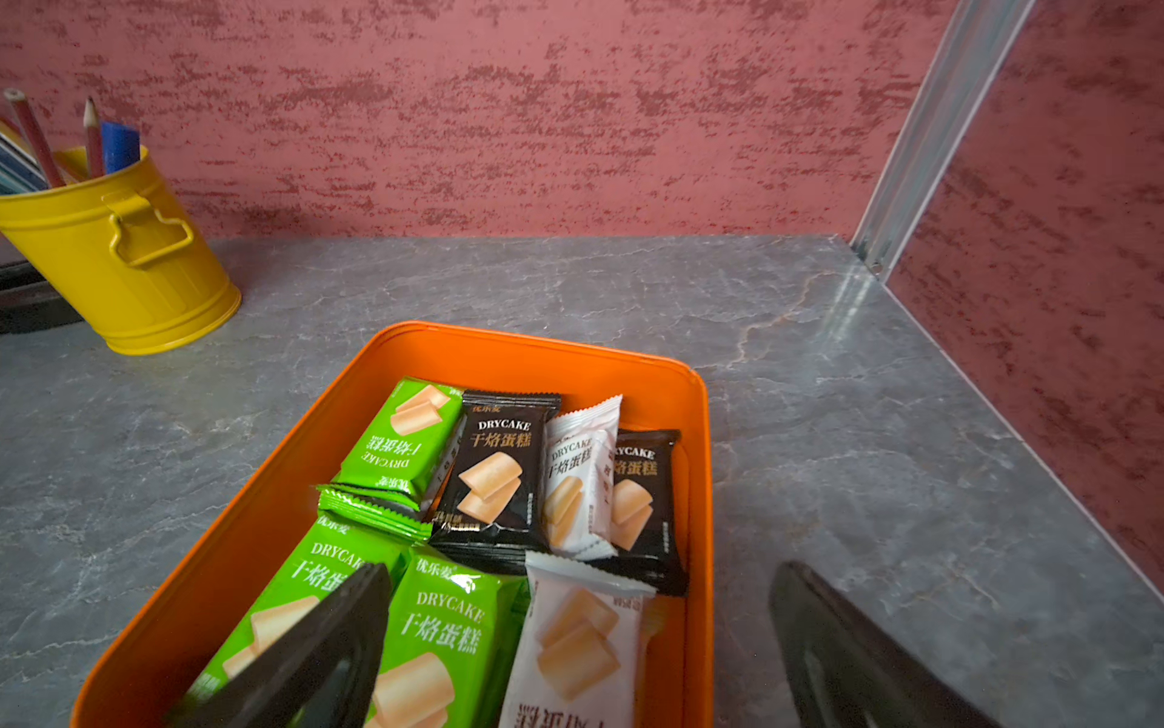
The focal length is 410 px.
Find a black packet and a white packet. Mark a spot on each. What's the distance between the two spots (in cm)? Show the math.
Black packet: pixel (652, 565), depth ≈ 18.8 cm
White packet: pixel (576, 663), depth ≈ 14.8 cm
Gap across the image ≈ 3.8 cm
Depth gap = 18.8 - 14.8 = 4.0 cm
Total distance = sqrt(gap across the image^2 + depth gap^2) = sqrt(3.8^2 + 4.0^2) = 5.5 cm
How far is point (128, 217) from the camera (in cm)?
27.1
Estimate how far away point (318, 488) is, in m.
0.201
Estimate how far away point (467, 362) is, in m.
0.255
